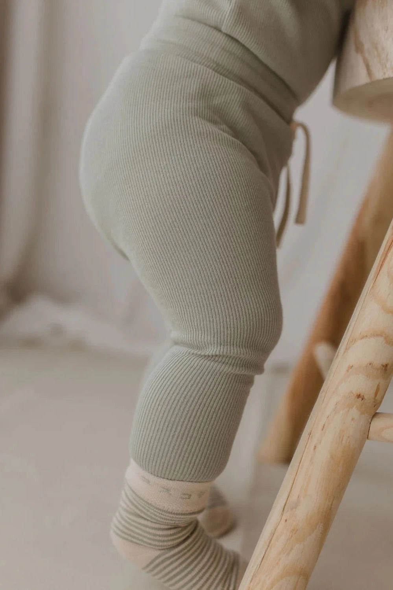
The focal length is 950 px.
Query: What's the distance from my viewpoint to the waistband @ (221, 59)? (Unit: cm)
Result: About 77 cm
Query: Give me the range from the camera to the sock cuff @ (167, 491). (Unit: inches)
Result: About 29 in
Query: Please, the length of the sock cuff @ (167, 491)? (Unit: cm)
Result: About 7 cm
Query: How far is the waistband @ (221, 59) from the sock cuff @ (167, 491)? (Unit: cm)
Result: About 35 cm
